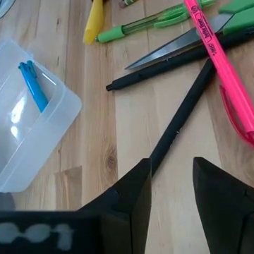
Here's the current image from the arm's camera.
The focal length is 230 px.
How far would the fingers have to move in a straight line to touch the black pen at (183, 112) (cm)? Something like 7.2 centimetres.
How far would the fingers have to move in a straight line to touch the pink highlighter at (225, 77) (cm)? Something like 8.2 centimetres.
